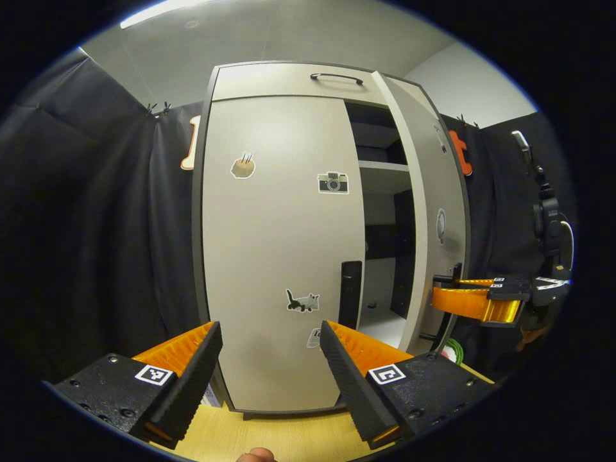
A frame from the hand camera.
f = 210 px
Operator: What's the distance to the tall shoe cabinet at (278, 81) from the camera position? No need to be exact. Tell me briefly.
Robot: The camera is separated from the tall shoe cabinet at (278, 81) by 30 cm.
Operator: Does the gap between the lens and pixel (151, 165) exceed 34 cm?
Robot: yes
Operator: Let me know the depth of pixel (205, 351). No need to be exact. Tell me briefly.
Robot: The range from the camera to pixel (205, 351) is 9 cm.
